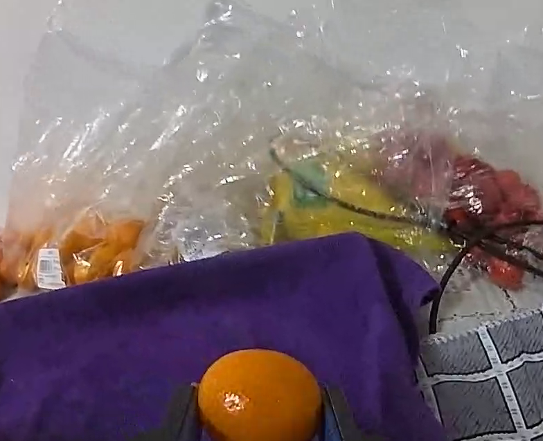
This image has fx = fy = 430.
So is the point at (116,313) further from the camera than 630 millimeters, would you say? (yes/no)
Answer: No
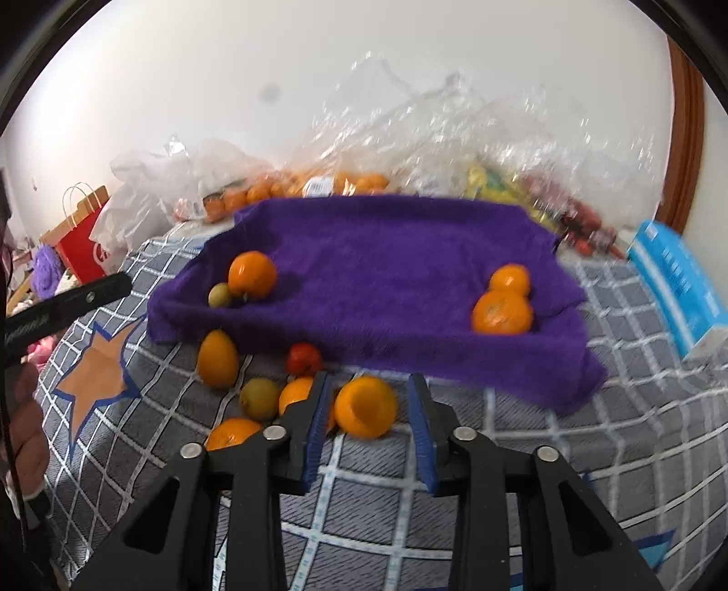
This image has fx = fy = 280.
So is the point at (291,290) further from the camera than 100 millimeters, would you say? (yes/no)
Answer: Yes
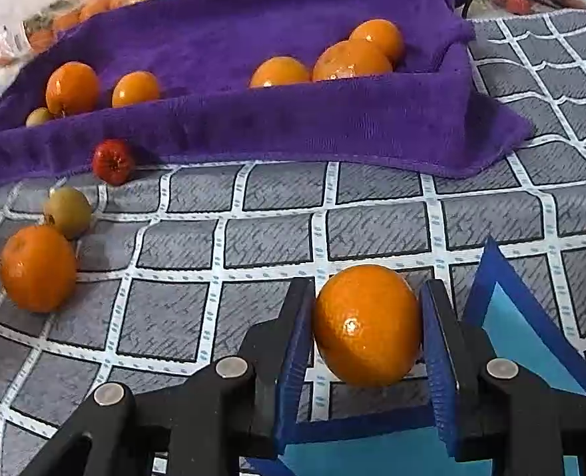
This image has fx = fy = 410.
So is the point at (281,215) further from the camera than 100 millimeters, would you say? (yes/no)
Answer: Yes
